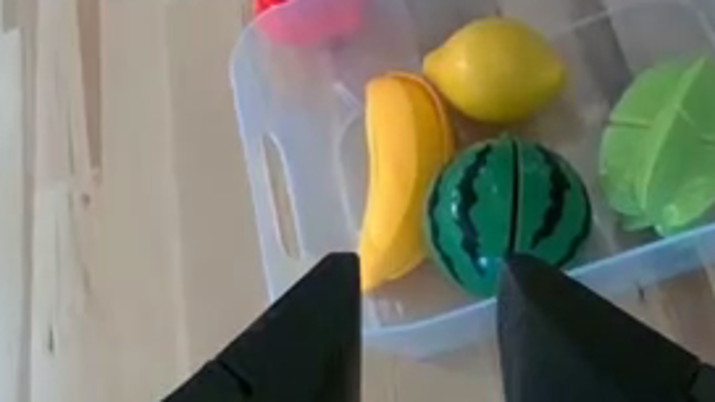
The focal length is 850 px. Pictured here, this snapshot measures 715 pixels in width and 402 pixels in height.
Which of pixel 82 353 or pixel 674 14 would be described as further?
pixel 82 353

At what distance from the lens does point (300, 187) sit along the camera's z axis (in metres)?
0.387

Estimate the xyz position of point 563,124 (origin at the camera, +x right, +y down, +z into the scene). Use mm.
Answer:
(87, -33, 358)

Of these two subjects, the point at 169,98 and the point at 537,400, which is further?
the point at 169,98

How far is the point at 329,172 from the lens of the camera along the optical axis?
0.389 m

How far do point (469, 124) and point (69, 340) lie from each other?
21.9cm

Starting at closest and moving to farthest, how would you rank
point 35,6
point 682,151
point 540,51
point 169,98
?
point 682,151 < point 540,51 < point 169,98 < point 35,6

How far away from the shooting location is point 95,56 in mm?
484

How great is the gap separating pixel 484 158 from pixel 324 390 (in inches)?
9.81

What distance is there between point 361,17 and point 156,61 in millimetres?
129

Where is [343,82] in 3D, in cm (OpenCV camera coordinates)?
(-0.7, -5.7, 40.3)

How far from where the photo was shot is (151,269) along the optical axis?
1.363ft

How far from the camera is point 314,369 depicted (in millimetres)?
75

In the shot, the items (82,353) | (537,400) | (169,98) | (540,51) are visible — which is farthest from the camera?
(169,98)

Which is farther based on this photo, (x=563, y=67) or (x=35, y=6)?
(x=35, y=6)

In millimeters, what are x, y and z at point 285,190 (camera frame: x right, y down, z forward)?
(-34, -5, 401)

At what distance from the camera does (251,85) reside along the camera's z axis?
1.386 feet

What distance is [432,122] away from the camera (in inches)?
13.59

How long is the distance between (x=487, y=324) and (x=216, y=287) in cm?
13.2

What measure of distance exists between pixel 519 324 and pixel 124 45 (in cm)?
42.5

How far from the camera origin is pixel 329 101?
403 mm

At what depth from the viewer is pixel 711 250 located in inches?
12.39

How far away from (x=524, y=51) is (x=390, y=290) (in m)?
0.114
